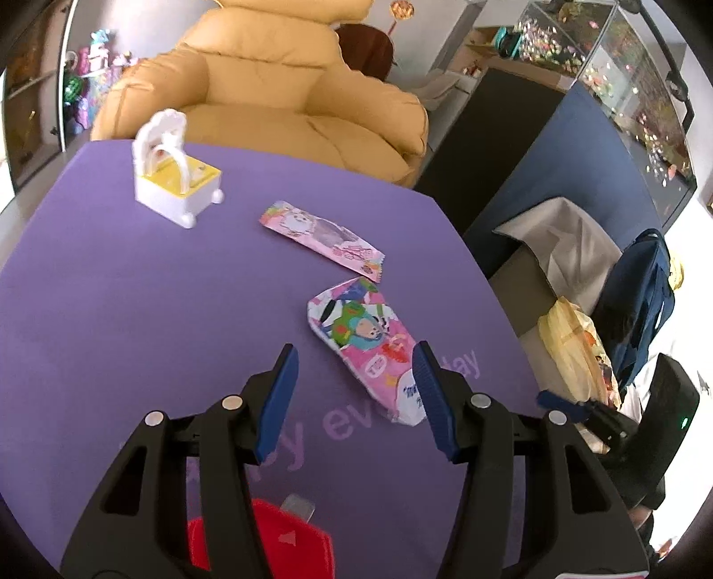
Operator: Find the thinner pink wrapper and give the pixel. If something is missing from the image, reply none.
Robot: (323, 238)
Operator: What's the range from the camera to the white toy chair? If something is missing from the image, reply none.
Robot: 18 cm.
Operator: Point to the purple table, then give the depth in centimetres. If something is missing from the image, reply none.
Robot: (134, 312), 13 cm
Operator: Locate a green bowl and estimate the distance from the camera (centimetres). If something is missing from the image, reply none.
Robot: none
